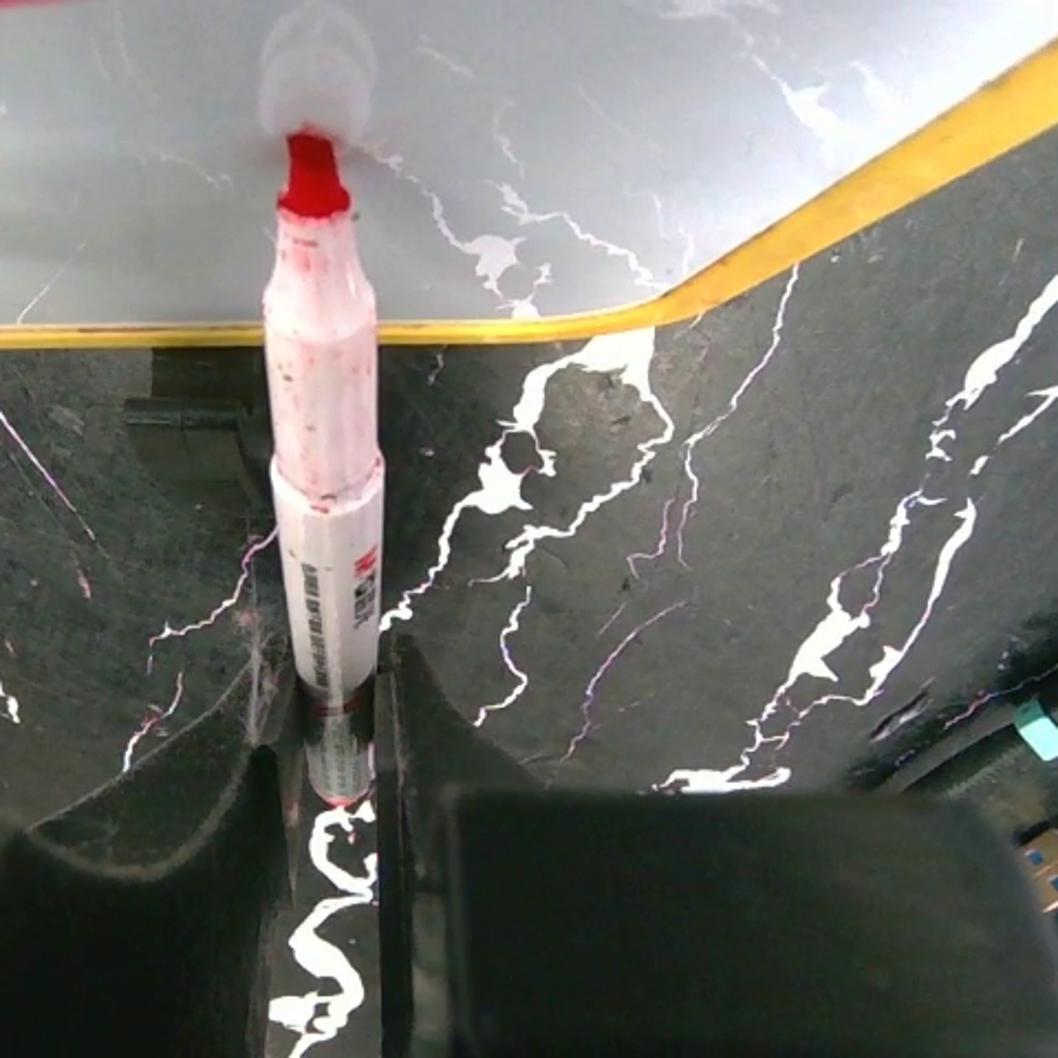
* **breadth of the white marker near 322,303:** 1.0 centimeters
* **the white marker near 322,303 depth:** 7.5 centimeters
